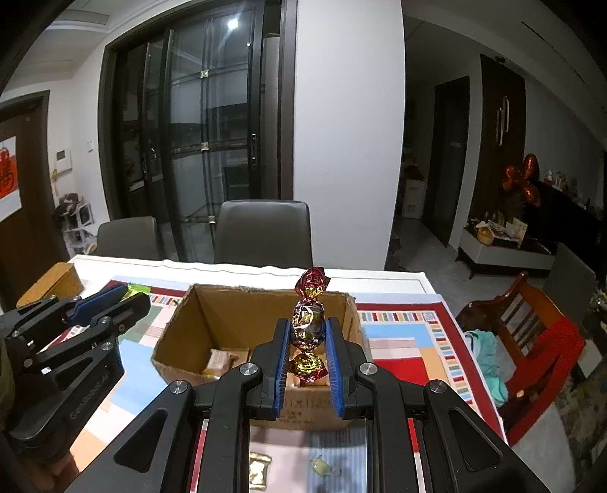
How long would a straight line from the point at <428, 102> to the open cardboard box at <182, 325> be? 3.81 metres.
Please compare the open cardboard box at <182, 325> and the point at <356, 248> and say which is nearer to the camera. The open cardboard box at <182, 325>.
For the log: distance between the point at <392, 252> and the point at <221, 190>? 1.64 metres.
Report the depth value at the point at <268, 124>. 1.17 metres.
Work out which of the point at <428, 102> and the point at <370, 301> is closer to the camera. The point at <370, 301>.
